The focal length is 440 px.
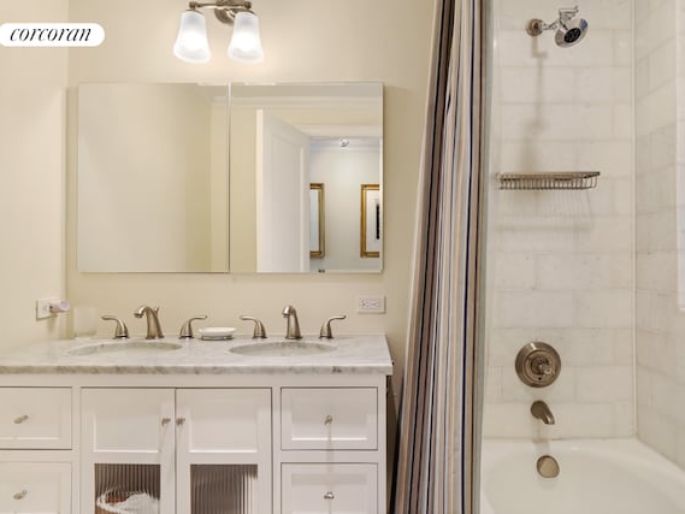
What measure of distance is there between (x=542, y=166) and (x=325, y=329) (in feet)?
3.97

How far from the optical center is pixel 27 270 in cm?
190

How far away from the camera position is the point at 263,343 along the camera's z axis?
1942mm

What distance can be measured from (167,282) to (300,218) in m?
0.69

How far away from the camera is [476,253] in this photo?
0.97 meters

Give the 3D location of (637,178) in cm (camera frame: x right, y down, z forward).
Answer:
(129, -34, 188)

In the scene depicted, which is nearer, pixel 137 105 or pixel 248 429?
pixel 248 429

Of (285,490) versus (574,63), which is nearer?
(285,490)

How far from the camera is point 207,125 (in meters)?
2.08

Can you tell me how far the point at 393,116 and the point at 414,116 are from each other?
101 millimetres

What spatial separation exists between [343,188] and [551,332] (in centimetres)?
115

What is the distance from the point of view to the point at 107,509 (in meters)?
1.51

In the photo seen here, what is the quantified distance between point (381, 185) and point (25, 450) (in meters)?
1.67

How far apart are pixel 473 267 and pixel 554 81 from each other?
1.42 meters

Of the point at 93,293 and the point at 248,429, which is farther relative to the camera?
the point at 93,293

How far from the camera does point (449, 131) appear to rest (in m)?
1.17

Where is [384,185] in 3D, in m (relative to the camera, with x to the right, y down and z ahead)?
(0.20, -0.33, 2.06)

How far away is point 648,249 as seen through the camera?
1.81 m

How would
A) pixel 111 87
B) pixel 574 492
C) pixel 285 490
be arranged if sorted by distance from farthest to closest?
pixel 111 87 > pixel 574 492 > pixel 285 490

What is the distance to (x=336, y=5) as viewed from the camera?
2.07 m

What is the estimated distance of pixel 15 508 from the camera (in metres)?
1.54

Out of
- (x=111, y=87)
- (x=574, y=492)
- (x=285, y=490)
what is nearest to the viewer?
(x=285, y=490)

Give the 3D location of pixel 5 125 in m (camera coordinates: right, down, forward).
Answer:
(-1.33, -0.52, 1.79)
